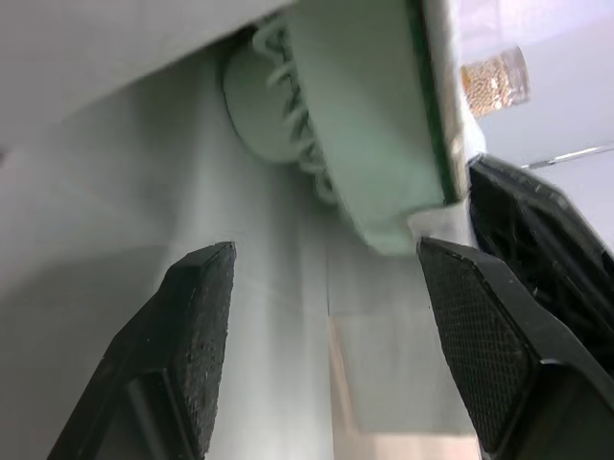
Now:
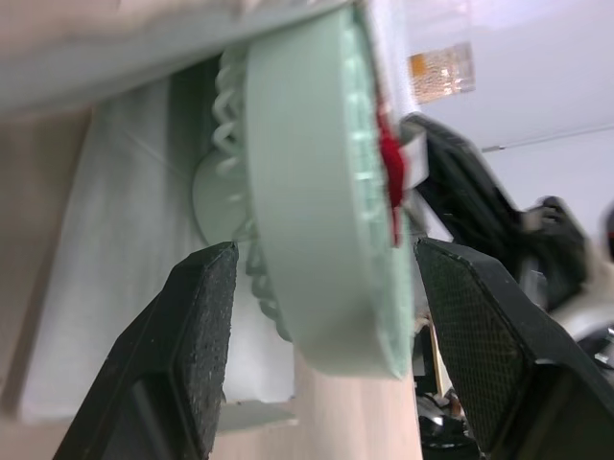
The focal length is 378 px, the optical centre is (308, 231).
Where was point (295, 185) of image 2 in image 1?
moved
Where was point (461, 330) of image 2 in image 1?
on the gripper
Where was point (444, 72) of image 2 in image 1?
[491, 83]
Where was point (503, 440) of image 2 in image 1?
on the gripper
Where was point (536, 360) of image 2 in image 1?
on the gripper
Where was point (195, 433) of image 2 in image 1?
on the gripper
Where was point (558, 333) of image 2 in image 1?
on the gripper
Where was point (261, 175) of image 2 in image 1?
moved
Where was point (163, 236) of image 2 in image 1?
hidden
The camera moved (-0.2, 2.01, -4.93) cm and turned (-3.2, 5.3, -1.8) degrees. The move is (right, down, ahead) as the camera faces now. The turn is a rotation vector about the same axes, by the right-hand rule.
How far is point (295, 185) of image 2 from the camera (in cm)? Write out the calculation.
Match in image 1: it moved, so can't triangulate
Estimated depth ~ 7.9 cm
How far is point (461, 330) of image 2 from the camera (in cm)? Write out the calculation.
Match in image 1: it moves with the camera, so can't triangulate
Estimated depth ~ 7.2 cm
